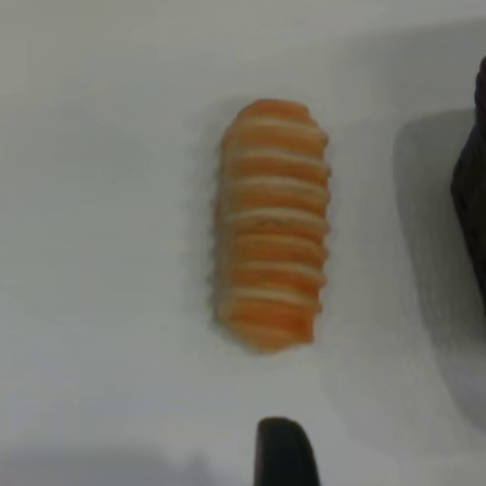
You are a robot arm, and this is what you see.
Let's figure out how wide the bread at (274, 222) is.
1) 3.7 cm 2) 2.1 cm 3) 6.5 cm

3

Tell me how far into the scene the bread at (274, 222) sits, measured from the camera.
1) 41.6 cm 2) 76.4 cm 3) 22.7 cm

1

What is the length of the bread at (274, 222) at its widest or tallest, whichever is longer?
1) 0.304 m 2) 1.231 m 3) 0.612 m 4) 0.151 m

4

